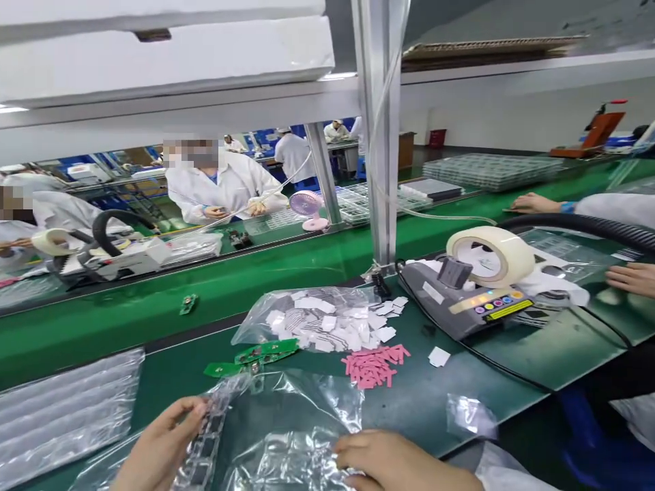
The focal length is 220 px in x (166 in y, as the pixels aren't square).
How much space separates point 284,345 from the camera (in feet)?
1.371

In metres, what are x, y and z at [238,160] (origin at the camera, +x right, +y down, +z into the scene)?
(-0.418, -0.536, 1.055)

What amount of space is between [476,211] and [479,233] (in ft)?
3.250

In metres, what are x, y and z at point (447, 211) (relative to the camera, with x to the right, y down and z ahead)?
(0.675, -0.253, 1.167)

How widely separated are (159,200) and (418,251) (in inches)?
191.37

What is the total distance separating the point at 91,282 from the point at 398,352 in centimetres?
99.6

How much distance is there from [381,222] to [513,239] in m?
0.212

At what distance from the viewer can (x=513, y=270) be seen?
0.905 ft

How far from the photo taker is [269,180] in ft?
3.829

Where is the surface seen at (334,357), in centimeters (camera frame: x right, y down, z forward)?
(1.4, 27.1, 39.1)

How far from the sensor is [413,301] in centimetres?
46.1

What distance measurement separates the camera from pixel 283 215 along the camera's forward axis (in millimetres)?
1081

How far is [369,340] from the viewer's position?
0.399m

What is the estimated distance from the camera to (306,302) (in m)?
0.484

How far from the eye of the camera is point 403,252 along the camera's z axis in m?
1.648

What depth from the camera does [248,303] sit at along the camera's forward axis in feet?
1.989

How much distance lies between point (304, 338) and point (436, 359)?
0.241 m

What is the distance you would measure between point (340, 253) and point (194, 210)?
797mm
